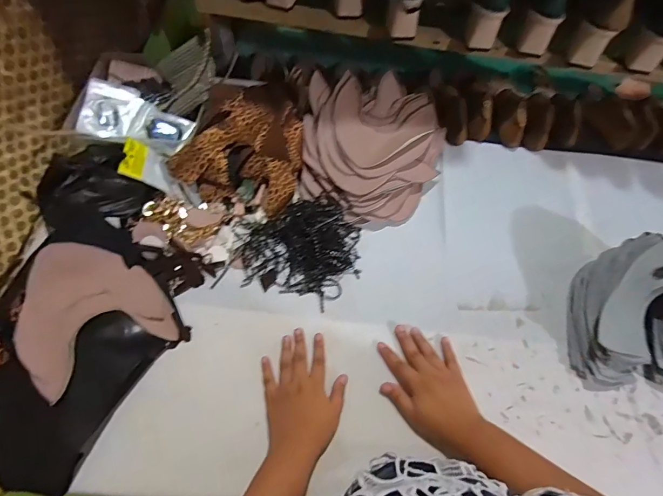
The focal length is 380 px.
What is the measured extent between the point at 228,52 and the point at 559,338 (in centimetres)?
85.3

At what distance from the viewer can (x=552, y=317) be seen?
1.777 ft

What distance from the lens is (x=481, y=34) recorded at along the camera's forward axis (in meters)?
0.627

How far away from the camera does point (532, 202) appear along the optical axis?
0.657 m

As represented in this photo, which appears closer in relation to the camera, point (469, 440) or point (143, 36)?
point (469, 440)

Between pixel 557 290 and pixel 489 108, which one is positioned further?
pixel 489 108

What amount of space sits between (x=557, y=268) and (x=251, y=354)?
47.5cm

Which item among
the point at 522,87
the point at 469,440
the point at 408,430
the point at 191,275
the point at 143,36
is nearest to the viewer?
the point at 469,440

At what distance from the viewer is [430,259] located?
0.583 meters

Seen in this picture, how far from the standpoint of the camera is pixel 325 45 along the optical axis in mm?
1000

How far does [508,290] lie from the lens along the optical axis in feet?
1.838

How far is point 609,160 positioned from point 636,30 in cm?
21.1

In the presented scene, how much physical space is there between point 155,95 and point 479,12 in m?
0.548

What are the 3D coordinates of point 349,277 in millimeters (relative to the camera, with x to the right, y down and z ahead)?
(27, 44, 561)

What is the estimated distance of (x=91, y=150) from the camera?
1.851 feet

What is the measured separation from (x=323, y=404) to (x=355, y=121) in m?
0.441

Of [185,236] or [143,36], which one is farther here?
[143,36]

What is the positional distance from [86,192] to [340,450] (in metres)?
0.473

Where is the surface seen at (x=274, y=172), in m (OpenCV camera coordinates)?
(-0.087, -0.114, 0.571)

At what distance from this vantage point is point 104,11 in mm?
726

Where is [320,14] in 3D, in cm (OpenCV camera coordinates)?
(-1.8, -41.0, 66.3)

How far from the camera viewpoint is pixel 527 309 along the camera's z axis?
0.544m

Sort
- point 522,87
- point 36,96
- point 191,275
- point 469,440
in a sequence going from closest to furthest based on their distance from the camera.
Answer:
point 469,440 < point 191,275 < point 36,96 < point 522,87
